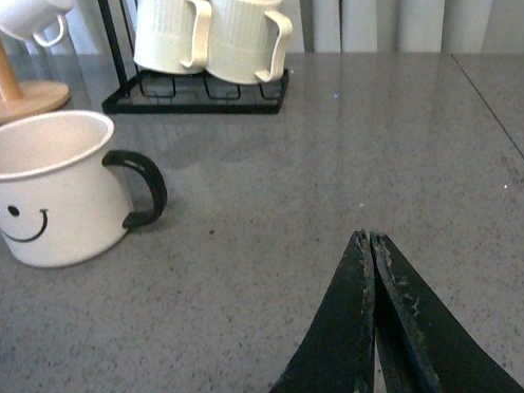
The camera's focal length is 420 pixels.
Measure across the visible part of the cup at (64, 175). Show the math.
Real size ≈ 12.0 cm
Endpoints: (31, 117), (106, 250)
Apparent size = √((106 - 31)² + (250 - 117)²) = 153 px
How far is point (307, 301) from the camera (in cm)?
27.9
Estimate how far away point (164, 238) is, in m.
0.333
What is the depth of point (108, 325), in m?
0.264
